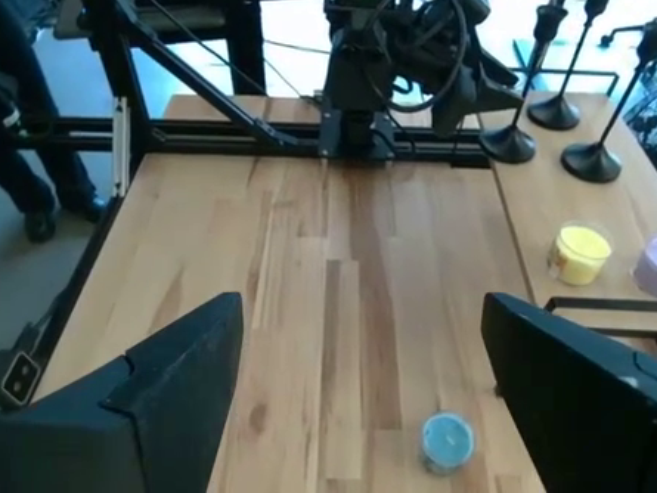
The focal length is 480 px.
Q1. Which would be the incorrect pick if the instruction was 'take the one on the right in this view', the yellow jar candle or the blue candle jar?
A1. the blue candle jar

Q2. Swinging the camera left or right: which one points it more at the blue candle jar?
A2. right

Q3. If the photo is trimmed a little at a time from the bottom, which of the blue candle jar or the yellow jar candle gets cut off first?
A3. the blue candle jar

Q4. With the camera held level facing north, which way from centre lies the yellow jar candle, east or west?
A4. east

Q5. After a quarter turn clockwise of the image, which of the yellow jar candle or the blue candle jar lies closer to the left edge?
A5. the blue candle jar

